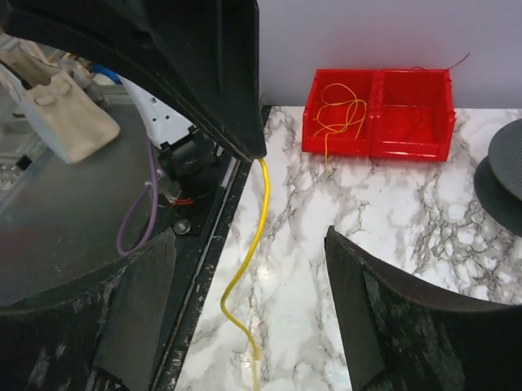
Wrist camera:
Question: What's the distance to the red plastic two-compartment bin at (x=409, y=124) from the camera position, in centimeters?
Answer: 61.3cm

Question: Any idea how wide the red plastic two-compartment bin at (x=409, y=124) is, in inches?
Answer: 9.5in

